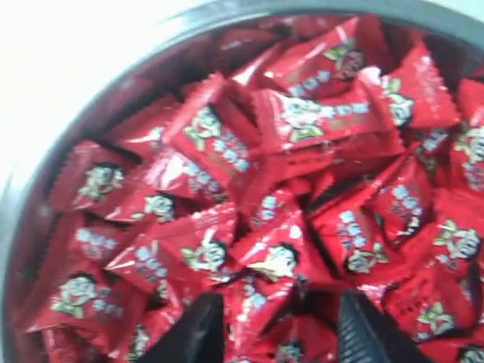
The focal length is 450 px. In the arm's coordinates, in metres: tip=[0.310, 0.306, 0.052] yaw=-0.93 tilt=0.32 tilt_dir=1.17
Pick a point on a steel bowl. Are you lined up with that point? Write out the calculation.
Steel bowl: at (23, 216)
Spot straight below the gripper: (298, 284)
Offset right in the picture ~ -0.096 m
Offset up in the picture ~ 0.022 m
Picture right, in the arm's axes = (cos(yaw), sin(yaw)) = (cos(-0.93), sin(-0.93)) = (0.598, -0.802)
Picture up, in the arm's axes = (-sin(yaw), cos(yaw)) = (0.802, 0.598)
Move = offset right * picture right + offset up * picture up = -0.096 * (0.598, -0.802) + 0.022 * (0.802, 0.598) = (-0.040, 0.090) m
Goal = tip + move = (0.310, 0.306) + (-0.040, 0.090) = (0.270, 0.396) m
Length of the move = sqrt((-0.040)**2 + 0.090**2) = 0.098 m
Lined up (within 0.02 m)? 0.098 >= 0.02, so no
